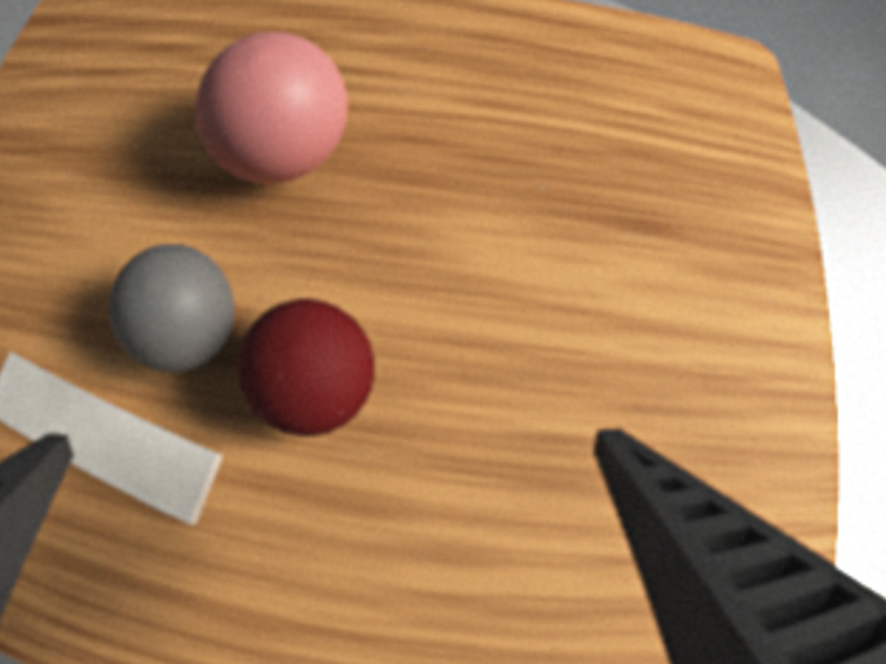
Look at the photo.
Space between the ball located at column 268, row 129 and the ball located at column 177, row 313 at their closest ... 0.03 m
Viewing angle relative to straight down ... 18 degrees
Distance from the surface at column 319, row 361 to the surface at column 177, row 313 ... 0.05 m
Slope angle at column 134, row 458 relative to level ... 0 degrees
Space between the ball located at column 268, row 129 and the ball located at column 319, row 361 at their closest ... 0.05 m
